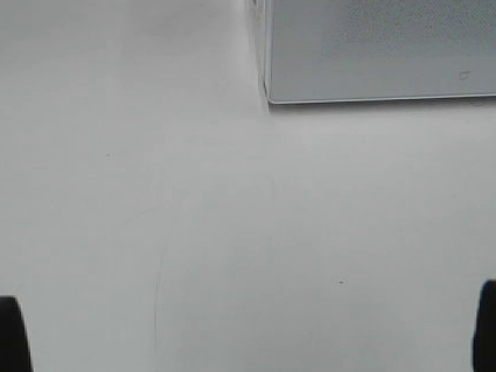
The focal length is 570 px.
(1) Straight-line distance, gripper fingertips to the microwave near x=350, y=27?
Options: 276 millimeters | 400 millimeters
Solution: 400 millimeters
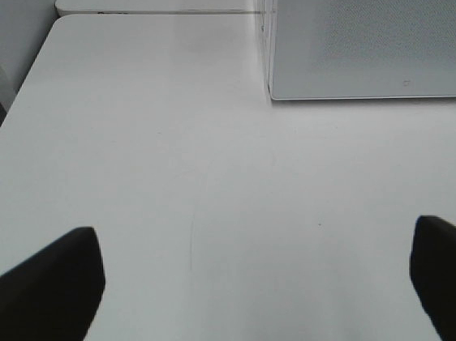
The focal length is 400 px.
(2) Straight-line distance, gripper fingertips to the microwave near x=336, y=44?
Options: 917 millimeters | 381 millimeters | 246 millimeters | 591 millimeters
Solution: 381 millimeters
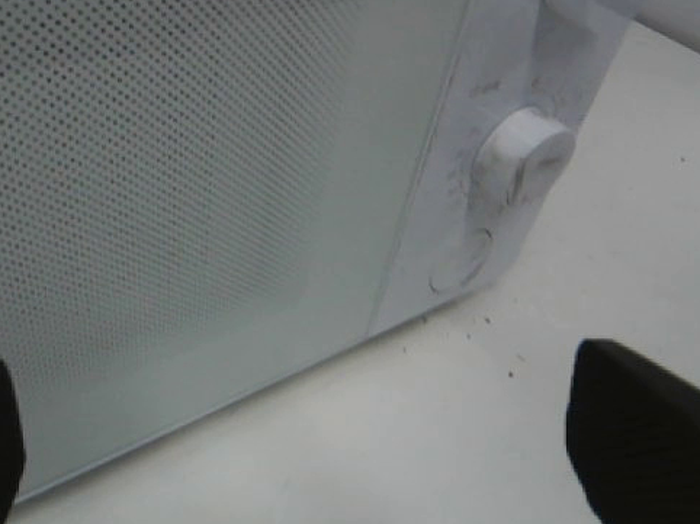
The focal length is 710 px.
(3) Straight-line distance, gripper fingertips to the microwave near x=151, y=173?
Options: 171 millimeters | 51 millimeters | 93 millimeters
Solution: 93 millimeters
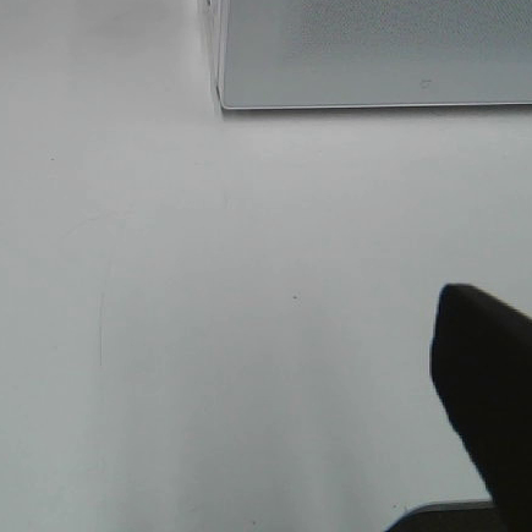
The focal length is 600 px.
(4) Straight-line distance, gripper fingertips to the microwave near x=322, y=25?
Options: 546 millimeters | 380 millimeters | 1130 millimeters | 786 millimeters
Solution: 380 millimeters
